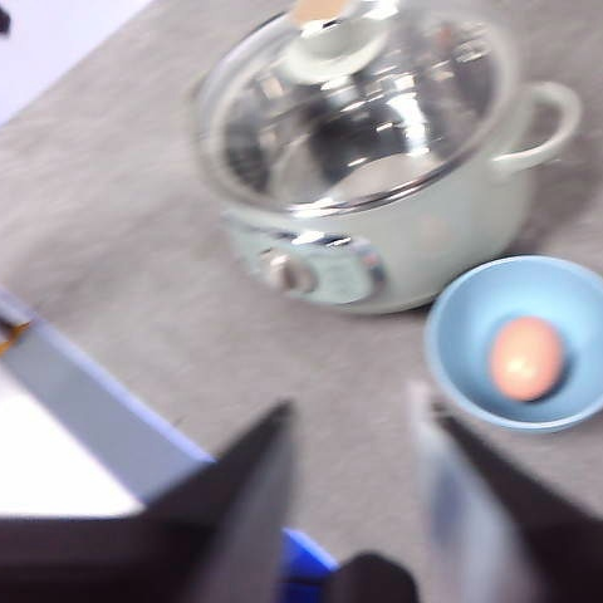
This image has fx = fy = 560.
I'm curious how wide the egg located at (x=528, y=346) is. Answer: 4.6 cm or so.
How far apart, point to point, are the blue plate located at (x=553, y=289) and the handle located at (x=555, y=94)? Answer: 12.6 cm or so.
